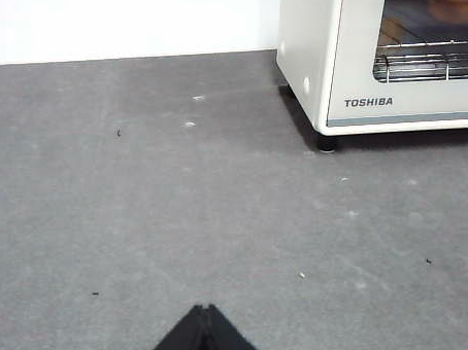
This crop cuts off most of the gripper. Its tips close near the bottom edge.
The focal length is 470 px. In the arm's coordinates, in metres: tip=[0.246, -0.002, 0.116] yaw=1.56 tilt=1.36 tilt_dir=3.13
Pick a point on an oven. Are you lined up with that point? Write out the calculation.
Oven: at (361, 71)
Spot straight below the gripper: below the image
Gap right in the image ≈ 0.127 m
Gap up in the image ≈ 0.299 m
Image right, in the arm's axes = (cos(yaw), sin(yaw)) = (cos(1.56), sin(1.56)) = (0.011, 1.000)
Image up, in the arm's axes = (-sin(yaw), cos(yaw)) = (-1.000, 0.011)
Move = gap right × image right + gap up × image up = 0.127 × (0.011, 1.000) + 0.299 × (-1.000, 0.011) = (-0.298, 0.130) m
Goal = tip + move = (0.246, -0.002) + (-0.298, 0.130) = (-0.052, 0.128) m
Length of the move = √((-0.298)² + 0.130²) = 0.325 m
Lined up (within 0.02 m)? 0.325 ≥ 0.02, so no
